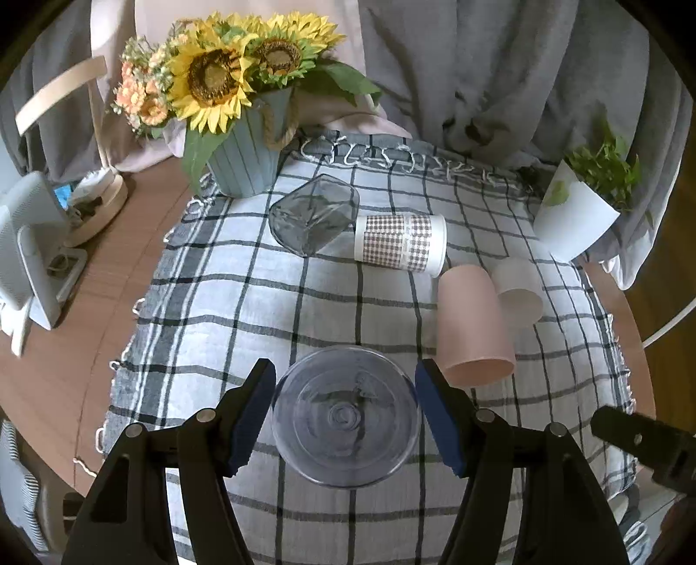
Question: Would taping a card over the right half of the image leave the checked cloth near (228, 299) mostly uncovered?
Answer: Yes.

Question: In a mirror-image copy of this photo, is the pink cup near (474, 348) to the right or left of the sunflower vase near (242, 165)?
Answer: Left.

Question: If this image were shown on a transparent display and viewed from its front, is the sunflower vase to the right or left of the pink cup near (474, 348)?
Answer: Left.

